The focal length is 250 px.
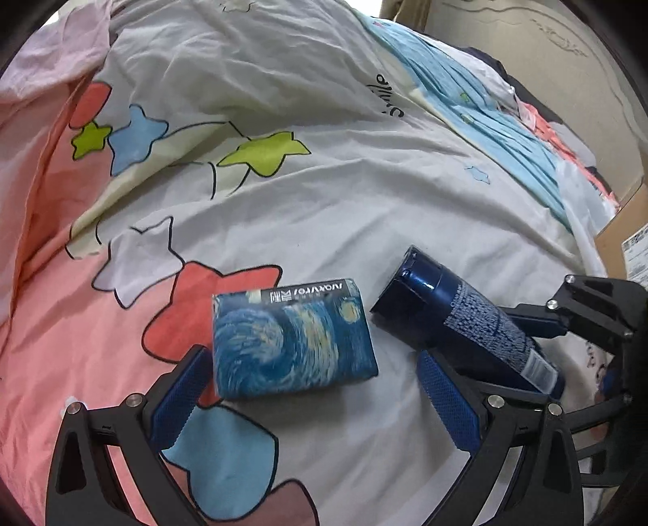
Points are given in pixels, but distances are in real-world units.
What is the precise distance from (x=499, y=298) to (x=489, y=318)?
5.6 centimetres

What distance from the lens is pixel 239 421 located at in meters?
0.094

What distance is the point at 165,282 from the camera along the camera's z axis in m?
0.121

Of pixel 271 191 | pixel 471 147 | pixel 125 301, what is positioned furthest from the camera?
pixel 471 147

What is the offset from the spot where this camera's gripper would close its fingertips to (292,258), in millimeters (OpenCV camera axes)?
(-12, -45, 3)

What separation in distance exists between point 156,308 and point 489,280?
20.4 cm

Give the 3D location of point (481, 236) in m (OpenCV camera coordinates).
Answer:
(0.125, -0.031, 0.155)

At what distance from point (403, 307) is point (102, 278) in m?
0.175

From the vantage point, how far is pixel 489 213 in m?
0.166

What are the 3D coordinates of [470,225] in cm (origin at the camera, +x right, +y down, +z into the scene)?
(11.7, -3.9, 15.9)

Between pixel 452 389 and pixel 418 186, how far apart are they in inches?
5.68

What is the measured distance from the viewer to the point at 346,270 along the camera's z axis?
13.3 centimetres

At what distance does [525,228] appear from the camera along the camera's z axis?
0.539 feet

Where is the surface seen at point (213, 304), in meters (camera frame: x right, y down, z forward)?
(-0.043, 0.012, 0.100)

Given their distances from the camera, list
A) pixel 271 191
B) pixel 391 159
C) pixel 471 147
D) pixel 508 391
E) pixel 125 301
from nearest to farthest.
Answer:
pixel 508 391 → pixel 125 301 → pixel 271 191 → pixel 391 159 → pixel 471 147

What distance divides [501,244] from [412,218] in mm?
83

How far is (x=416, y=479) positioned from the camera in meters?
0.083

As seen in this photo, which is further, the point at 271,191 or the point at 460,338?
the point at 271,191

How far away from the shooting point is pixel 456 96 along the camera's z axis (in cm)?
30.6

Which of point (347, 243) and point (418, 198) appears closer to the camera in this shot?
point (347, 243)

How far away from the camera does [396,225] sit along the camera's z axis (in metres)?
0.150

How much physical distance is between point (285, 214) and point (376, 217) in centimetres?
5.7

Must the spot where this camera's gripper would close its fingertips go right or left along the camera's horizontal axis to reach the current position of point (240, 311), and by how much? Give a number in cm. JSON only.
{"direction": "left", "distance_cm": 2.9}

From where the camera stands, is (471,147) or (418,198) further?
(471,147)

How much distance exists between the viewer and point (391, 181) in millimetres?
166

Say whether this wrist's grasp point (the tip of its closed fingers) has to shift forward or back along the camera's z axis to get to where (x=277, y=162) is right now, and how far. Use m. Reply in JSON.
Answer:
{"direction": "forward", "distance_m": 0.034}

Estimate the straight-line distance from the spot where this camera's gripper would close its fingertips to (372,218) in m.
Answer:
0.083
